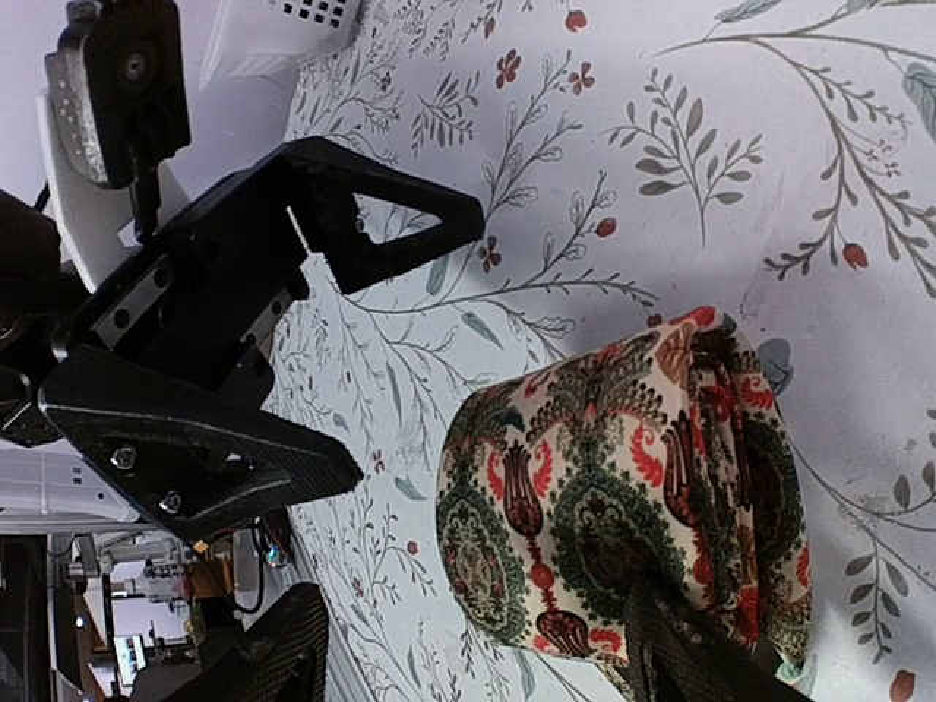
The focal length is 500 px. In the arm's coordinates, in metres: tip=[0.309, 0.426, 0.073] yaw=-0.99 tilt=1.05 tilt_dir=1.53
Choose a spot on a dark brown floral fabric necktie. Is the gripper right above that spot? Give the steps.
Dark brown floral fabric necktie: at (629, 464)
Going straight down, the gripper lands at: (521, 588)
Offset right in the image ≈ 0.027 m
Offset up in the image ≈ 0.030 m
Image right, in the arm's axes = (cos(yaw), sin(yaw)) = (cos(-0.99), sin(-0.99)) = (0.549, -0.836)
Image up, in the arm's axes = (-sin(yaw), cos(yaw)) = (0.836, 0.549)
Move = offset right * image right + offset up * image up = 0.027 * (0.549, -0.836) + 0.030 * (0.836, 0.549) = (0.040, -0.006) m
Target = tip + move = (0.309, 0.426) + (0.040, -0.006) = (0.349, 0.420) m
Distance to move = sqrt(0.040^2 + (-0.006)^2) = 0.040 m
Lined up (within 0.02 m)? 0.040 >= 0.02, so no
